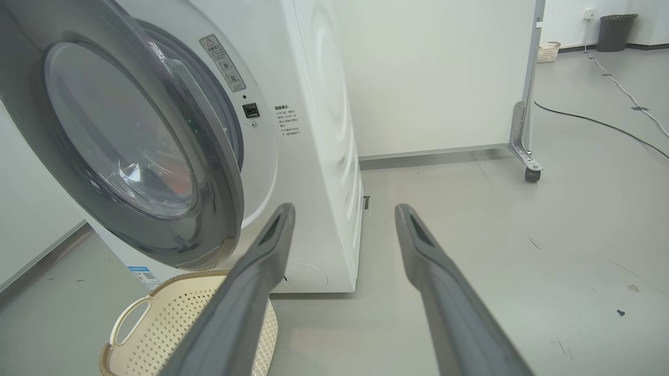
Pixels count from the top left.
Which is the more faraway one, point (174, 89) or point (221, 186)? point (221, 186)
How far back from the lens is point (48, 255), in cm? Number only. 107.9
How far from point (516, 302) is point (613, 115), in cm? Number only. 131.1
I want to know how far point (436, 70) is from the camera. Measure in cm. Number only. 86.0
